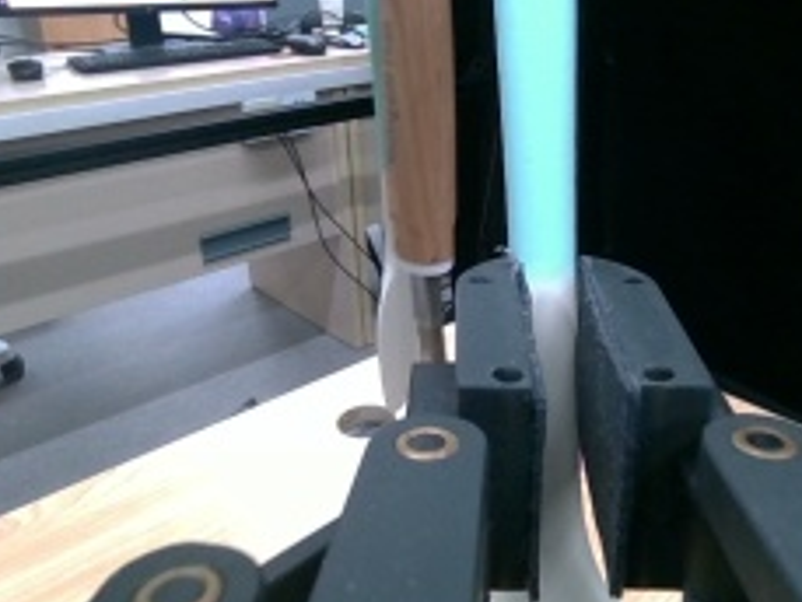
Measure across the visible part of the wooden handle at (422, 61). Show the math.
Physical span ~ 1.9 cm
Edge pixels: (385, 64), (454, 60)
Span in the image = sqrt((454 - 385)**2 + (64 - 60)**2) = 69 px
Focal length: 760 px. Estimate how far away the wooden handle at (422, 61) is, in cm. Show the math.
Depth = focal length * physical span / span in the image = 760 * 1.9 / 69 = 20.9 cm
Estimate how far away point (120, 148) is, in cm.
113.0
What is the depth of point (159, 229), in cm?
152.5
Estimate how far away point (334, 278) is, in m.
1.921
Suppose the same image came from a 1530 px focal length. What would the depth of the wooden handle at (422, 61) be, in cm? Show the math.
Depth = focal length * physical span / span in the image = 1530 * 1.9 / 69 = 42.1 cm
